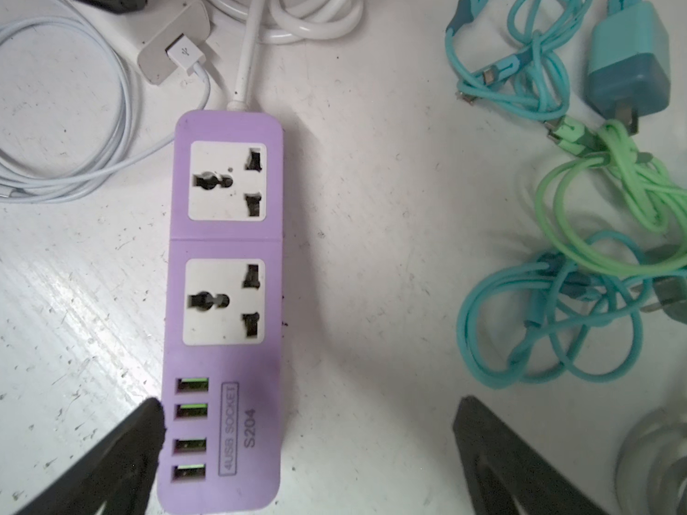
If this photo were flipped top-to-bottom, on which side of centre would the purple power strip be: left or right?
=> Left.
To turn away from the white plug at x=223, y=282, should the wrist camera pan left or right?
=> Right.
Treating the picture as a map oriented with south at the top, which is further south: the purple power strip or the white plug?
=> The white plug.
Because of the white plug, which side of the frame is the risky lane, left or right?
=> Left.
